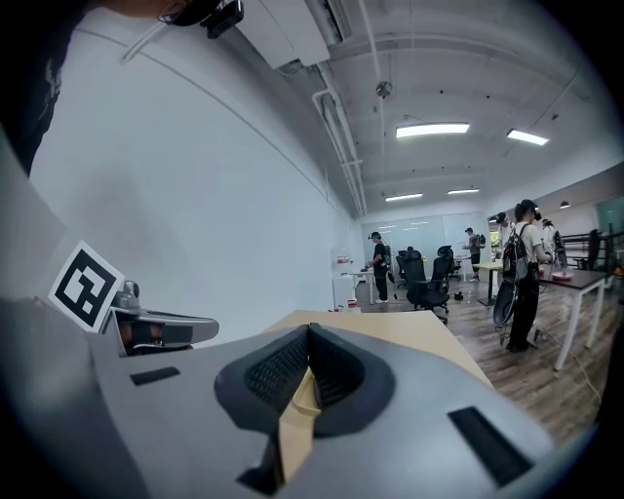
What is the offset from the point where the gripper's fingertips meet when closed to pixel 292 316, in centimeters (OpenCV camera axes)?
(-13.0, 41.9, 89.3)

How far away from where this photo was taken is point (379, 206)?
181.13 inches

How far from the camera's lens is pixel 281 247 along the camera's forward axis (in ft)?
3.476

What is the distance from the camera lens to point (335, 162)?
2.955 metres

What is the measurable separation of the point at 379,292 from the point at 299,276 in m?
2.323

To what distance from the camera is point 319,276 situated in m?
1.669

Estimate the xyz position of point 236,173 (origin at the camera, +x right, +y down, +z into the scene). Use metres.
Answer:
(-0.418, -0.424, 0.710)

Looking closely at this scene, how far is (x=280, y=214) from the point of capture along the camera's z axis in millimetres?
1078

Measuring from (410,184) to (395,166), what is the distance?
4.020 ft

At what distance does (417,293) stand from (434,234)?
3.642 metres

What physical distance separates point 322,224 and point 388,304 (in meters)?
2.132

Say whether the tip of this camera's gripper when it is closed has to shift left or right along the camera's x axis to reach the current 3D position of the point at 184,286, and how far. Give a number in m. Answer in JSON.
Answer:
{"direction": "left", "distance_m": 0.469}

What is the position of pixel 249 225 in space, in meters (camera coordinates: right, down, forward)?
(-0.355, -0.141, 0.789)

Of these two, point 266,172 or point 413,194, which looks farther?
point 413,194

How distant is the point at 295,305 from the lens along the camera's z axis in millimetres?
1156

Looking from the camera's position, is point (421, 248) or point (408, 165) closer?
point (408, 165)

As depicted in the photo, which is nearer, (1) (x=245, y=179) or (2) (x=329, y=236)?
(1) (x=245, y=179)

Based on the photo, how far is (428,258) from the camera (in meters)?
4.057

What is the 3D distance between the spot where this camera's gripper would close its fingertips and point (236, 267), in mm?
685

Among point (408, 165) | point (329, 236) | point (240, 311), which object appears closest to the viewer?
point (240, 311)

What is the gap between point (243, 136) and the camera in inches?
29.33

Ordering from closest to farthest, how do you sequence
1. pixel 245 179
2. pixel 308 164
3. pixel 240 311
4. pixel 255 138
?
pixel 240 311 → pixel 245 179 → pixel 255 138 → pixel 308 164

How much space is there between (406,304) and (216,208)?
3.222 m

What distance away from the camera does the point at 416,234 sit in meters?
4.215

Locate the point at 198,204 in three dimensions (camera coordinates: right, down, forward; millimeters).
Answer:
(-479, -196, 516)

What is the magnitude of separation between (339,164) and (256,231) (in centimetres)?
300.4

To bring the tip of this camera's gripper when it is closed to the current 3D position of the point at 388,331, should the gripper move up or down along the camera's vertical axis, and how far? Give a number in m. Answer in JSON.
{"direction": "down", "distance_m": 0.360}
